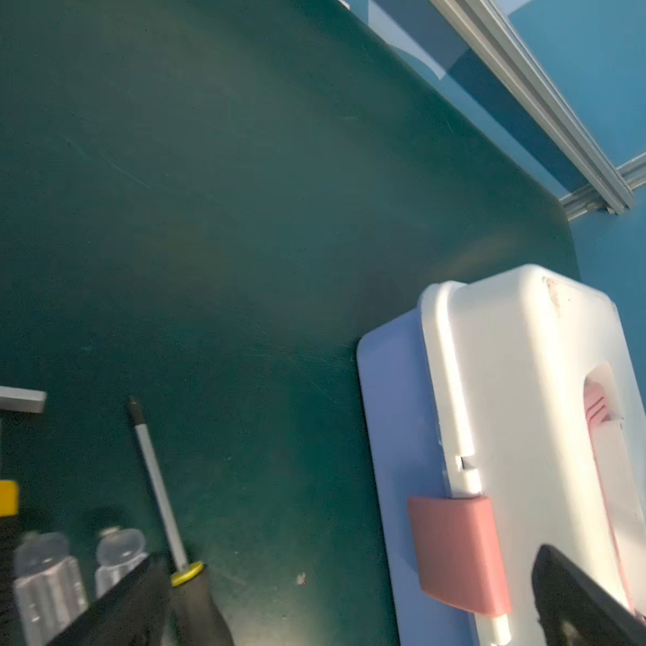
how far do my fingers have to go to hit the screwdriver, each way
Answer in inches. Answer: left 2.5, down 3.3, forward 1.1
